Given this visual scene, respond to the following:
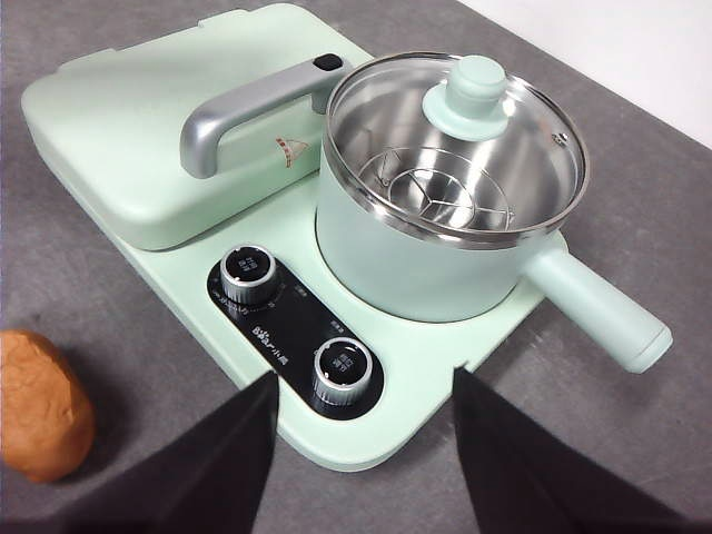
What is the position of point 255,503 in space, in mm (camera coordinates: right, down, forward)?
(-23, 49, 104)

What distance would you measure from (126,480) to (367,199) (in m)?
0.201

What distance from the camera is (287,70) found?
1.112 ft

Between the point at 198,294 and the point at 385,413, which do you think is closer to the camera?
the point at 385,413

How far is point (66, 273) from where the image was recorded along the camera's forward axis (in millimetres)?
367

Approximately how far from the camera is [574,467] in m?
0.077

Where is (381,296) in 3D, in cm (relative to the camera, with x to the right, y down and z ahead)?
(1.0, 1.9, 31.4)

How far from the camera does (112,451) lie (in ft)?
0.992

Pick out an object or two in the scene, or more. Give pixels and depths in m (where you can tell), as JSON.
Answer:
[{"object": "silver handle", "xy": [239, 111], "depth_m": 0.312}, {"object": "wire rack", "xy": [445, 189]}]

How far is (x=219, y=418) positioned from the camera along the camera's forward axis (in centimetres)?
9.5

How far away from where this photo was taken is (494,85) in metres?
0.261

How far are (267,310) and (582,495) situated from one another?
0.255 metres

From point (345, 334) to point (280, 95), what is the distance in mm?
161

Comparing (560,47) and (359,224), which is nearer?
(359,224)

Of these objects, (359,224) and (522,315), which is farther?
(522,315)

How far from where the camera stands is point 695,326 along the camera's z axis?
42.3cm

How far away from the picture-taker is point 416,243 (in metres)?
0.262
